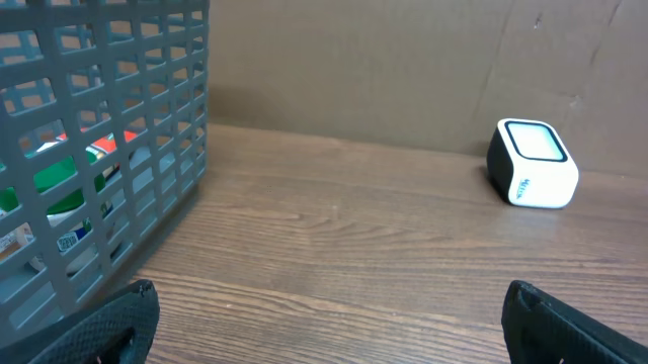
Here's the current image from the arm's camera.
Which sits further from the lens, the surface at (51, 274) or the surface at (260, 242)?
A: the surface at (260, 242) B: the surface at (51, 274)
A

Which sits further from the lens, the surface at (124, 129) or the surface at (402, 69)?
A: the surface at (402, 69) B: the surface at (124, 129)
A

Which sits further from the lens, the surface at (624, 247) or the surface at (532, 111)?
A: the surface at (532, 111) B: the surface at (624, 247)
A

Taking 0.3 metres as the threshold, is the surface at (492, 173) beyond it from the camera?
A: No B: Yes
B

how far the surface at (402, 69) from the surface at (124, 129)
A: 0.243 metres B: 0.455 metres
B

Tell me the distance between the surface at (624, 247) and the surface at (260, 242).
A: 0.438 metres B: 0.258 metres
A

how far apart the surface at (492, 173) and the surface at (51, 274)
A: 0.766 metres B: 0.539 metres
B

